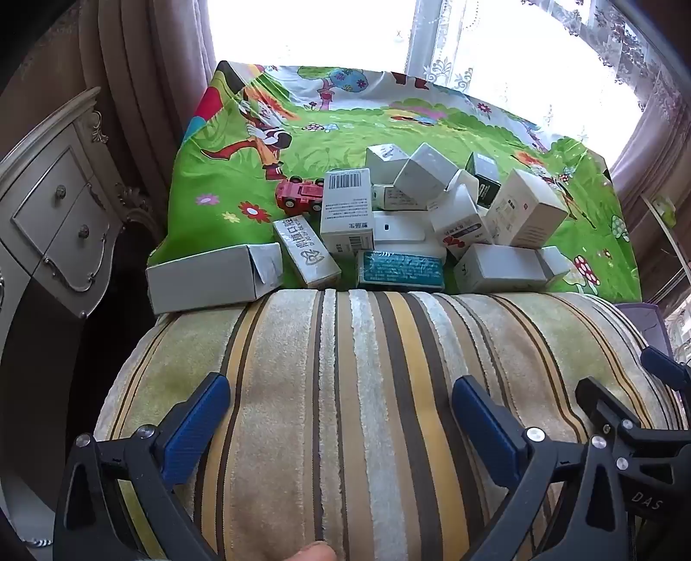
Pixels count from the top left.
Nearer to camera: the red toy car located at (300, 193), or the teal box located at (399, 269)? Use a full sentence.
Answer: Between the red toy car located at (300, 193) and the teal box located at (399, 269), the lens is nearest to the teal box.
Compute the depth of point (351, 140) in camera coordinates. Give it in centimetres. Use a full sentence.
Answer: Point (351, 140) sits 37.0 centimetres from the camera.
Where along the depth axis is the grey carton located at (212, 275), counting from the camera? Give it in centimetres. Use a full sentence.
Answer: From the viewpoint of this photo, the grey carton located at (212, 275) is 15.2 centimetres away.
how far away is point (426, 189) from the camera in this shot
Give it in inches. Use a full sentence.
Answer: The estimated depth of point (426, 189) from the camera is 8.5 inches.
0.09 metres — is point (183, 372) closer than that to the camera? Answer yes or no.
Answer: no
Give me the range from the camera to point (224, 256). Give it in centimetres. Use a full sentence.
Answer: Point (224, 256) appears at a camera distance of 14.9 centimetres.
